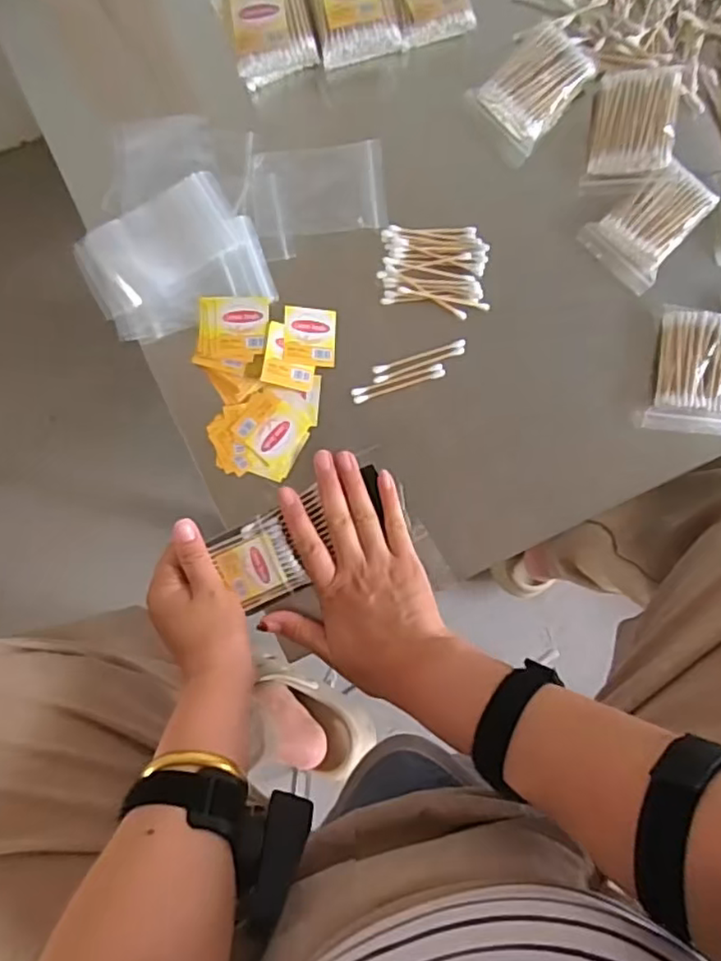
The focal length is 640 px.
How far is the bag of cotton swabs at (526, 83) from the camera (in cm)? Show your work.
Edge pixels: (578, 40), (496, 130)
True size: about 9.2 cm
Apparent size = sqrt((578 - 496)^2 + (130 - 40)^2) = 122 px
Depth = focal length * true size / apparent size = 640 * 9.2 / 122 = 48.3 cm
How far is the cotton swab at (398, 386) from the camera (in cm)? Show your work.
Edge pixels: (352, 398), (444, 368)
True size: about 7.3 cm
Apparent size = sqrt((444 - 352)^2 + (398 - 368)^2) = 97 px
Depth = focal length * true size / apparent size = 640 * 7.3 / 97 = 48.2 cm
